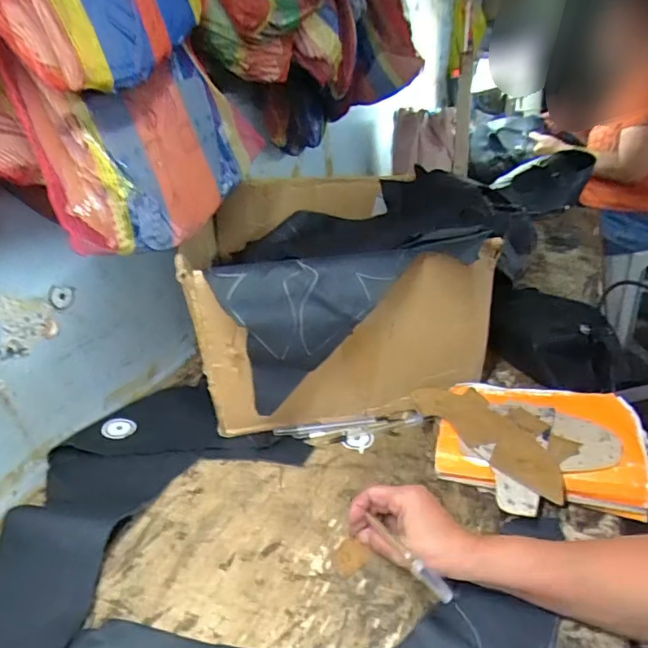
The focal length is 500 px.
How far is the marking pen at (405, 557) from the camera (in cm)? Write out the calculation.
Edge pixels: (365, 517), (451, 599)
Real size across the view ≈ 10.0 cm
Apparent size = √((451 - 365)² + (599 - 517)²) = 119 px
Distance from the camera = focal length × real size / apparent size = 500 × 10.0 / 119 = 42.0 cm
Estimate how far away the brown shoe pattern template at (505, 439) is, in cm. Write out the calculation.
Edge pixels: (413, 394), (563, 480)
Real size across the view ≈ 19.3 cm
Apparent size = √((563 - 413)² + (480 - 394)²) = 173 px
Distance from the camera = focal length × real size / apparent size = 500 × 19.3 / 173 = 55.8 cm
